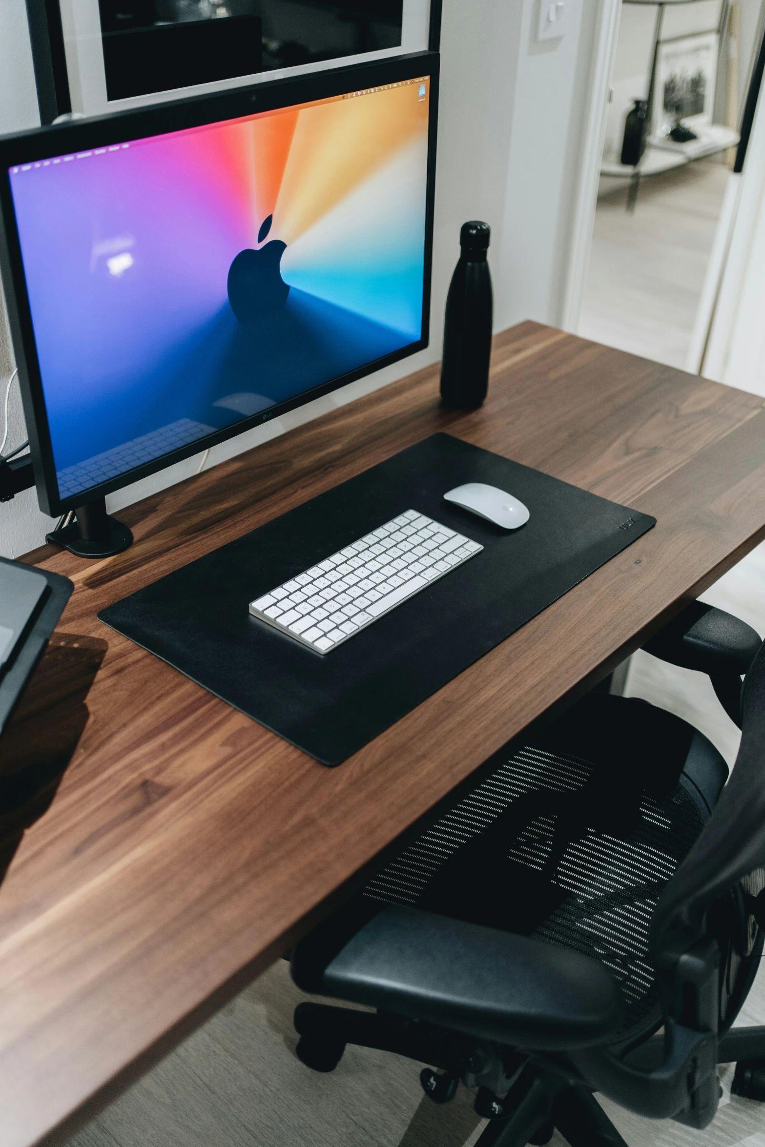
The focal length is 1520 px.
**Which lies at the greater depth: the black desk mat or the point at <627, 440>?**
The point at <627, 440> is the more distant one.

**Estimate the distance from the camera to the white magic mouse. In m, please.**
Approximately 1.78 meters.

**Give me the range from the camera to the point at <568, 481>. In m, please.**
Its depth is about 1.87 meters.

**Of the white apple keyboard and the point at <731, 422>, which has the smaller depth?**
Should be the white apple keyboard.

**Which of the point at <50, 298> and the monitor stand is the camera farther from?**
It would be the monitor stand.

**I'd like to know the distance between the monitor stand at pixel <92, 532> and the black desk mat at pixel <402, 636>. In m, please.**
About 0.39 meters.

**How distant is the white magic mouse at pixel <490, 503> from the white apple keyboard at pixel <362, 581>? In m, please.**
About 0.21 meters, straight-line.

